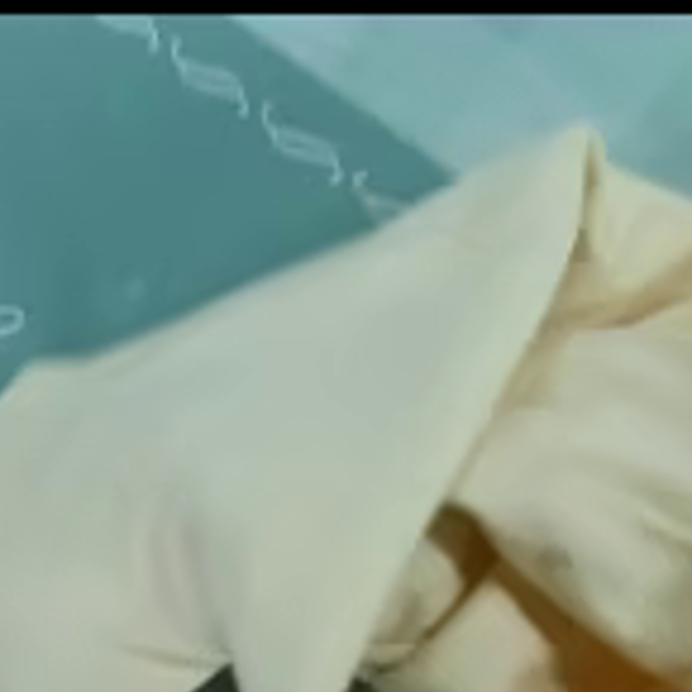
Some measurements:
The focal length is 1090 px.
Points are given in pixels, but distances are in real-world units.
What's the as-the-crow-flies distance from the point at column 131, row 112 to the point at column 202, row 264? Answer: It's about 5.2 cm.
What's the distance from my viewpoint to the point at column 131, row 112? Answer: About 33.9 cm from the camera.
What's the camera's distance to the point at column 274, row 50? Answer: That's 33.0 cm.
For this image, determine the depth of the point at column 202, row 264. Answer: Approximately 33.2 cm.
